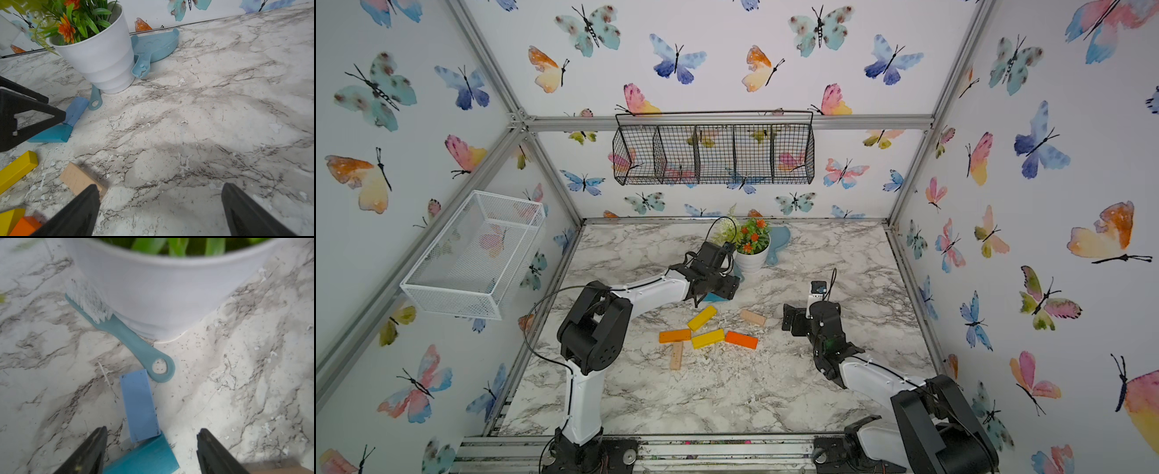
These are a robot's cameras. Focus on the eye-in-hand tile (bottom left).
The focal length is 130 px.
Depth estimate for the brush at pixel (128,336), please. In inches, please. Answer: 6.0 inches
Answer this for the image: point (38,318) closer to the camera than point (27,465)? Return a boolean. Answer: false
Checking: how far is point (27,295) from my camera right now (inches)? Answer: 6.3 inches
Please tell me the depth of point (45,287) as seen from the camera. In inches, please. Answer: 6.5 inches
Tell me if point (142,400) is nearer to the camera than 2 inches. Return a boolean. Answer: false
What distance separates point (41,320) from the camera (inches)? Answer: 6.1 inches
